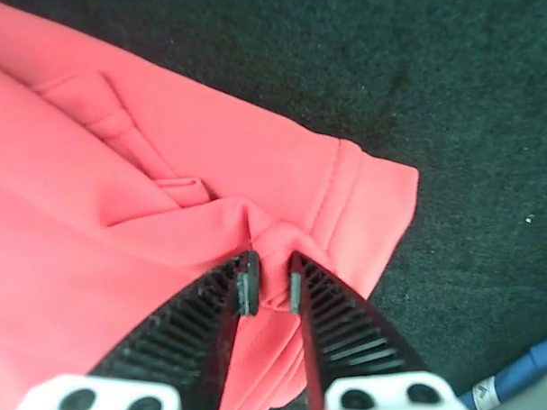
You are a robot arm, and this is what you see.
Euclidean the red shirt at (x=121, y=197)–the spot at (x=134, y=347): 61 mm
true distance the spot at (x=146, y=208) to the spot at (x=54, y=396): 75 mm
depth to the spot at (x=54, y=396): 73 mm
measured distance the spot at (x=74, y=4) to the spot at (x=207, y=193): 72 mm
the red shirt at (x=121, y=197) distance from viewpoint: 137 mm
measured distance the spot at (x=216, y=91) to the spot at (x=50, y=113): 54 mm
